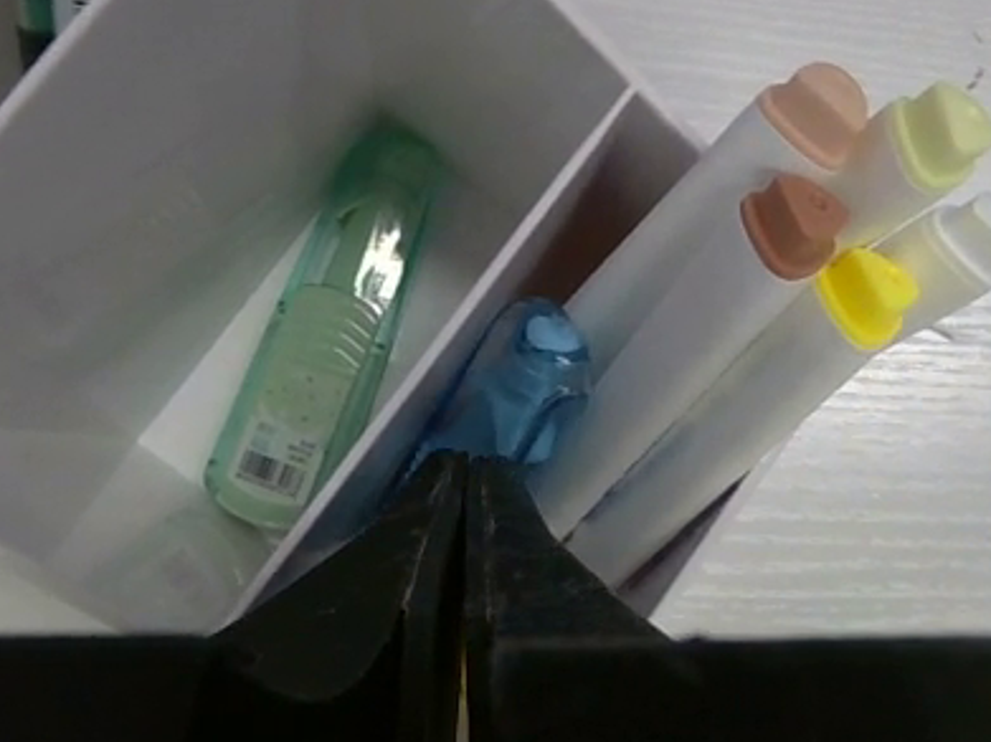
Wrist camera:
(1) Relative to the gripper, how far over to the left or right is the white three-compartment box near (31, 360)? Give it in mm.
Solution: Looks like 63 millimetres to the left.
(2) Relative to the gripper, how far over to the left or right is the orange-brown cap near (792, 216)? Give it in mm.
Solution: Looks like 39 millimetres to the right.
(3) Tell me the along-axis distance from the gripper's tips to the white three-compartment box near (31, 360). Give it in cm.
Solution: 1.0 centimetres or so.
